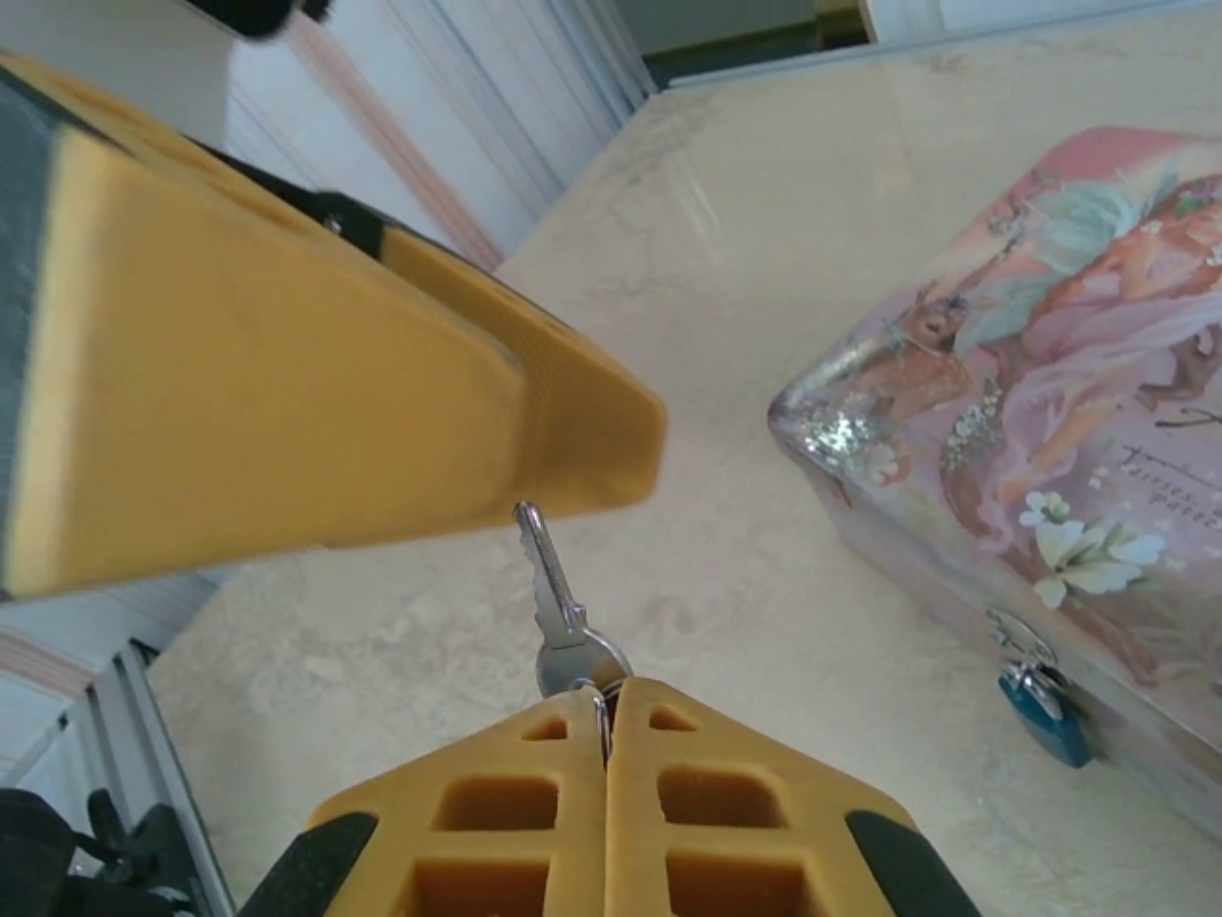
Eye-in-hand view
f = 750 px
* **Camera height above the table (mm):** 290
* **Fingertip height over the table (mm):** 211
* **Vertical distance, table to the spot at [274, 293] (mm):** 274
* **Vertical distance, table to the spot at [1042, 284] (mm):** 86
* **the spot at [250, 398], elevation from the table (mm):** 270
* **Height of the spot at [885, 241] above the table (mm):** 0
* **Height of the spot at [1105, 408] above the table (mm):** 84
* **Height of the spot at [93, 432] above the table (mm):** 276
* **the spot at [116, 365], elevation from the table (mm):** 278
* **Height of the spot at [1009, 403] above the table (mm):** 85
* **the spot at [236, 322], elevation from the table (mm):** 274
